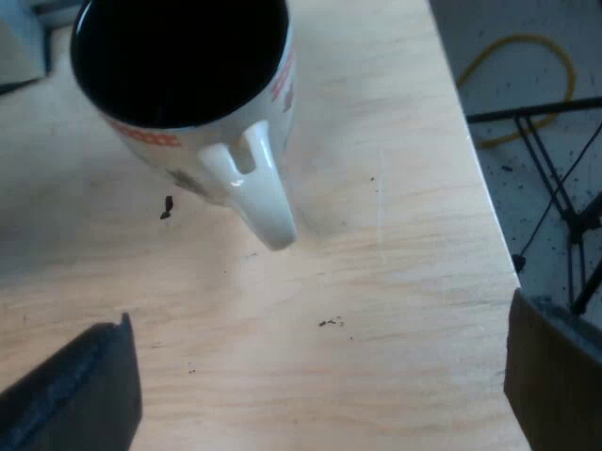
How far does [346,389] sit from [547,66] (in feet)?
3.833

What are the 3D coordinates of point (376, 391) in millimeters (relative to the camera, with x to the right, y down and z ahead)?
(34, 75, 260)

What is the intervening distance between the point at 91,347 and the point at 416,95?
0.263 metres

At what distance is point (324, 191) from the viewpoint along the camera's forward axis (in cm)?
30.1

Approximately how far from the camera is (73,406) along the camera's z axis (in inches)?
3.14

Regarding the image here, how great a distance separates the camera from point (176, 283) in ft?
0.946

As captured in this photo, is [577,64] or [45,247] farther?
[577,64]

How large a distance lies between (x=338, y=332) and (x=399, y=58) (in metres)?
0.161

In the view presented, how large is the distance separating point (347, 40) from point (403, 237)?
125mm

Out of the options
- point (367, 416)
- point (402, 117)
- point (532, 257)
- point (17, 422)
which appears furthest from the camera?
point (532, 257)

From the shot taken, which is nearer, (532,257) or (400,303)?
(400,303)

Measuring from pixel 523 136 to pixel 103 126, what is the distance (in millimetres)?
1023

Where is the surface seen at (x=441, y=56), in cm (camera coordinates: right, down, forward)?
(7.9, -9.5, 32.7)

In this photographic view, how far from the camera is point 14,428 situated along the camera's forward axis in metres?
0.069

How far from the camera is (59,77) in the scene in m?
0.342

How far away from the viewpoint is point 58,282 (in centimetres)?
29.4

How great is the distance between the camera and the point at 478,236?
28.4cm

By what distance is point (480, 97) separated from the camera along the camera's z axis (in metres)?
1.214

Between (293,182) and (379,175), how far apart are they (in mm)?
45

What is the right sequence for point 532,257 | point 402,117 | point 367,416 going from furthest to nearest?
point 532,257, point 402,117, point 367,416

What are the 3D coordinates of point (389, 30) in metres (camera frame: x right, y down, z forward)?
(0.051, -0.113, 0.336)

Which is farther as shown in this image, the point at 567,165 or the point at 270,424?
the point at 567,165

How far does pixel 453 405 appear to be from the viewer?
0.255 meters
